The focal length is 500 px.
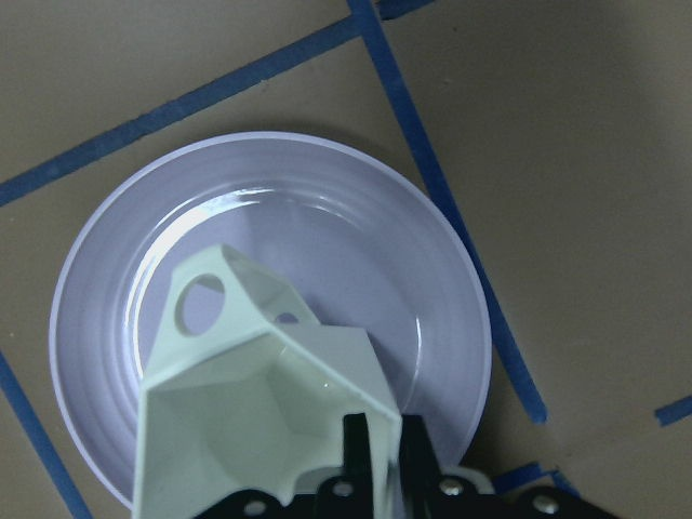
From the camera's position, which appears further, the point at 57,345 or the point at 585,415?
the point at 585,415

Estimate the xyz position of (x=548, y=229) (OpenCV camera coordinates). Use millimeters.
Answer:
(96, -14, 243)

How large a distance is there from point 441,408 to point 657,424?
11.5 centimetres

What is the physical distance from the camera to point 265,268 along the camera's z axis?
0.782 ft

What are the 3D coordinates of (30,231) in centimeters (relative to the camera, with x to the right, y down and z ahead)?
(-15.7, -1.3, 24.5)

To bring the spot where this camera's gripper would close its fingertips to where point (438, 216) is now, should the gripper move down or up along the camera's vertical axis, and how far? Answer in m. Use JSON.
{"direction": "up", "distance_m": 0.077}

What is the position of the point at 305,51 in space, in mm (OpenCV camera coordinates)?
(-21, -97, 233)

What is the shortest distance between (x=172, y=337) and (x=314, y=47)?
14.5 cm

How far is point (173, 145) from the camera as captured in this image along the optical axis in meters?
0.239

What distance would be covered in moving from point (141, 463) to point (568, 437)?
20.5 centimetres

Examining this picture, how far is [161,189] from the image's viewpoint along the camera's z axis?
22.7 centimetres

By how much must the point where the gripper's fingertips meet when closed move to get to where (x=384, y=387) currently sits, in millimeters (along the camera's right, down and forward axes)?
(0, -14, 11)

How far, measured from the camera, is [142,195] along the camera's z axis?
8.88 inches

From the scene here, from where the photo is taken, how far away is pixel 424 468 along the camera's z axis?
0.406ft

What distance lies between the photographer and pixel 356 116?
0.776ft

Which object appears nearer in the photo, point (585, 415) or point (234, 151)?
point (234, 151)

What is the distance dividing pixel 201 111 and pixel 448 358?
0.166 meters

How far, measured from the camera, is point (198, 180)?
22.9 cm

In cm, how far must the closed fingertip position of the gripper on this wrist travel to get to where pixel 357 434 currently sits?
2.2

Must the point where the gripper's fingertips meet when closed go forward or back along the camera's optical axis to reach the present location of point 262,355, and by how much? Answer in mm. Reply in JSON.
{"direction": "forward", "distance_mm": 51}

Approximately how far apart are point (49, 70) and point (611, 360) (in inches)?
12.10

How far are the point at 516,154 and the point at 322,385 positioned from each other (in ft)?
0.466

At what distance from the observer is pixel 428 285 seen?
0.236m

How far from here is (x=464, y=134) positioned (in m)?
0.237

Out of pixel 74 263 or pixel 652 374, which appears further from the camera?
pixel 652 374
